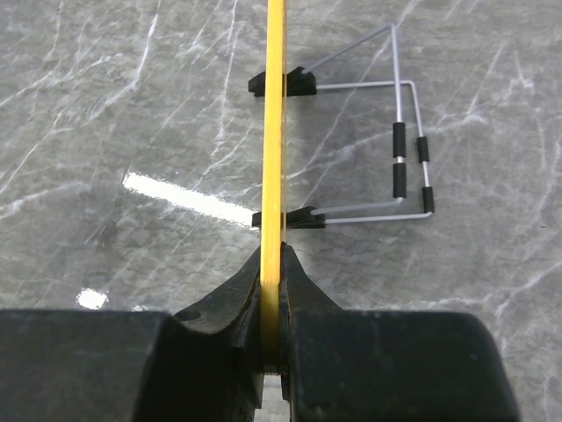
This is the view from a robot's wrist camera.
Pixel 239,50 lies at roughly 40.3 centimeters from the camera.
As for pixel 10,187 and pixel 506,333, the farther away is pixel 10,187.
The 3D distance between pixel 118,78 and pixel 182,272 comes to 24.6 centimeters.
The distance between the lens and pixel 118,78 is 41.0 centimeters.
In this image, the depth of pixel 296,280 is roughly 10.1 centimeters.
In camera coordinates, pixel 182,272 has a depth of 36.3 centimeters.
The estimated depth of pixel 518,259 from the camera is 33.7 centimeters.
